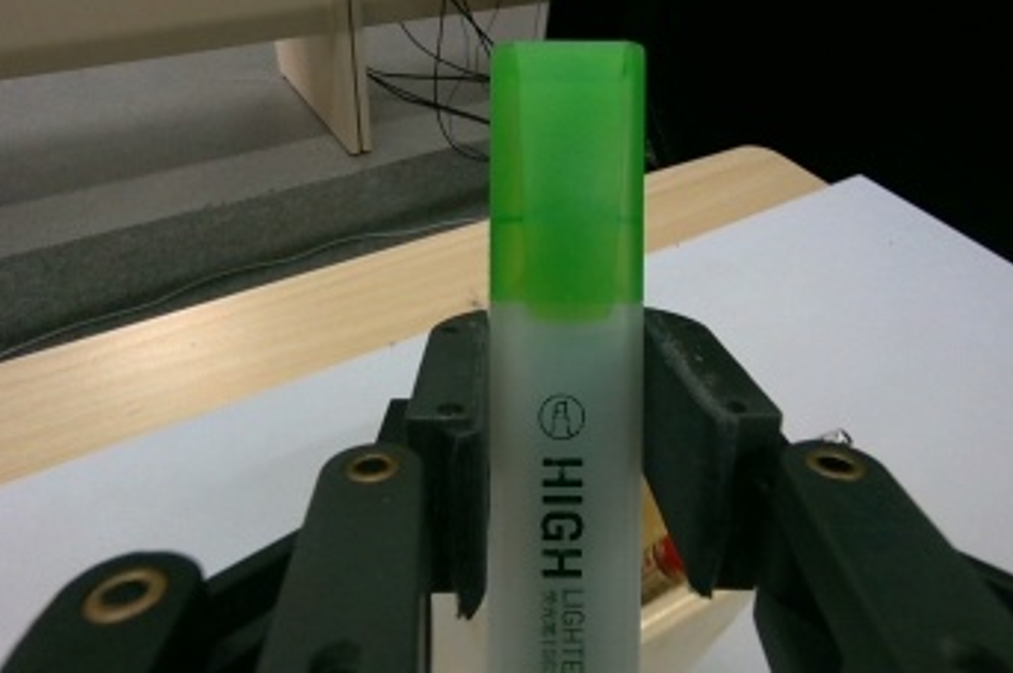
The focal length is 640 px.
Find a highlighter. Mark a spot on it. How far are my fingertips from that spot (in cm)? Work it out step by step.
Where the fingertips would meet: at (565, 361), depth ≈ 11.4 cm
Highlighter: at (568, 84), depth ≈ 8.5 cm
Ahead = object depth - fingertip depth = 8.5 - 11.4 = -2.9 cm
Right of the fingertips ≈ -0.2 cm
Down from the fingertips ≈ -3.9 cm
Total distance = √(ahead² + right² + down²) = √((-2.9)² + (-0.2)² + (-3.9)²) = 4.9 cm
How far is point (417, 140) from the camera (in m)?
1.81
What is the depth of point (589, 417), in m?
0.09
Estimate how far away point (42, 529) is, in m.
0.25
